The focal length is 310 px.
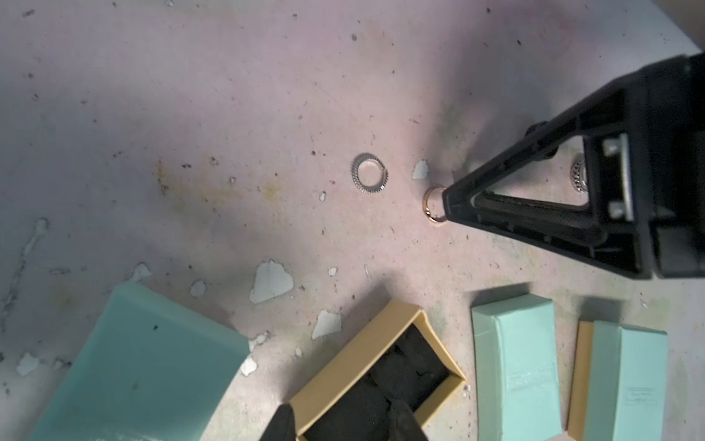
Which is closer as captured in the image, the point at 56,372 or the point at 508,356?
the point at 56,372

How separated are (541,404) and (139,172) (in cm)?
24.2

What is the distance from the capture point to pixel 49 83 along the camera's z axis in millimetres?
114

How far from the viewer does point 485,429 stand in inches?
7.31

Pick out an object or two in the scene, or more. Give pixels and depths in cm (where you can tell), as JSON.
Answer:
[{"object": "silver ring", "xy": [370, 174]}, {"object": "lift-off lid box", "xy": [380, 379], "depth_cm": 14.4}, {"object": "gold ring", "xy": [434, 209]}]

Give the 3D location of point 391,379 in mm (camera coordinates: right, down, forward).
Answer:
(18, 70, 145)

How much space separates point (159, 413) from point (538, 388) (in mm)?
197

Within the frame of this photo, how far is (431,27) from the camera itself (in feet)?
0.589

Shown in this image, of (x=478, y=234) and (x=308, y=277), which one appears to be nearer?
(x=308, y=277)

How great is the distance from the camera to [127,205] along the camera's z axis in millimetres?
123

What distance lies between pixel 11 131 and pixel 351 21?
0.147 metres

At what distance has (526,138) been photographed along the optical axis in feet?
0.465

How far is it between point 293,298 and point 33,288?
0.098m

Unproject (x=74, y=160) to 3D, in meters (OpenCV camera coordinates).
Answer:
(-0.107, -0.021, 0.116)

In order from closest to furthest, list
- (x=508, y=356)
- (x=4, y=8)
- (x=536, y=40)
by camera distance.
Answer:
(x=4, y=8) < (x=508, y=356) < (x=536, y=40)

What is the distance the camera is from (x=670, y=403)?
0.268 metres

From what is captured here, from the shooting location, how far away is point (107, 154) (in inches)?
4.74

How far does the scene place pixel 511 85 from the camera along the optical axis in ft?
0.663
